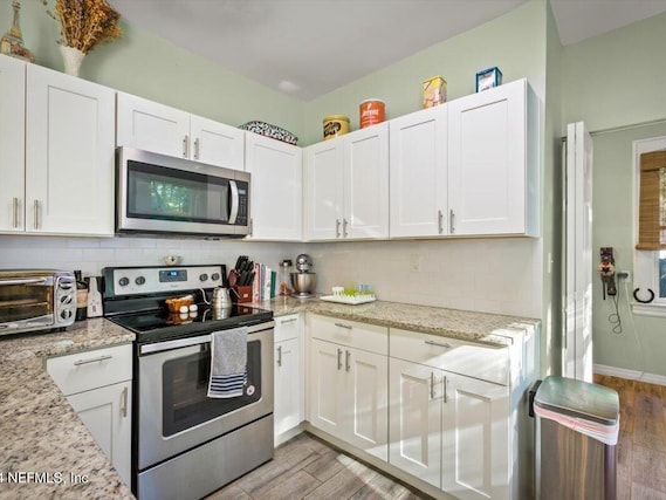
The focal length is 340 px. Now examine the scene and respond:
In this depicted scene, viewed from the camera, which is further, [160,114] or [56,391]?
[160,114]

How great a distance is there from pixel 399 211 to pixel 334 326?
87 cm

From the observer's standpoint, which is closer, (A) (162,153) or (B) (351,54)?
(A) (162,153)

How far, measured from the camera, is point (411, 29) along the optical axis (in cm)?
223

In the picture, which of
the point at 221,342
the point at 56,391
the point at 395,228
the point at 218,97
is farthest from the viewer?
the point at 218,97

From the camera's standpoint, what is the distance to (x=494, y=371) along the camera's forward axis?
1.55 m

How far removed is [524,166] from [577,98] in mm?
1326

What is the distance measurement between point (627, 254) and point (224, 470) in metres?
3.79

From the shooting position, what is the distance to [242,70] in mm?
2746

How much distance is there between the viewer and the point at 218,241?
102 inches

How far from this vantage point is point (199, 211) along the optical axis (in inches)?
84.2

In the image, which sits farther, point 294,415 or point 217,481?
point 294,415

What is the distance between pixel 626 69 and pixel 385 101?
1.65 m

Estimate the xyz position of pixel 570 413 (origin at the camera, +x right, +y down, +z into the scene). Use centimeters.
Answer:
(103, 71, 146)

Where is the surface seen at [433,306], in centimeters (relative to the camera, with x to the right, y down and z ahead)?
(71, 39, 237)

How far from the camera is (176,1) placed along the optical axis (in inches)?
78.1

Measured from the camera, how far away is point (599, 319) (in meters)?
3.28

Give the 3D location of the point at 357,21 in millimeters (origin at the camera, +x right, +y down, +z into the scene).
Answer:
(157, -1453, 2152)

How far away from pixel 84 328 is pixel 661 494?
121 inches

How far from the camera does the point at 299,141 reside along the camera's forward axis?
331 cm

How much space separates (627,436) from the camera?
89.5 inches

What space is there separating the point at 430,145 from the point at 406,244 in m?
0.75

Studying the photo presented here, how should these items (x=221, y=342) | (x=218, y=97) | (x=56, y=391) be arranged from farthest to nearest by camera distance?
(x=218, y=97) → (x=221, y=342) → (x=56, y=391)
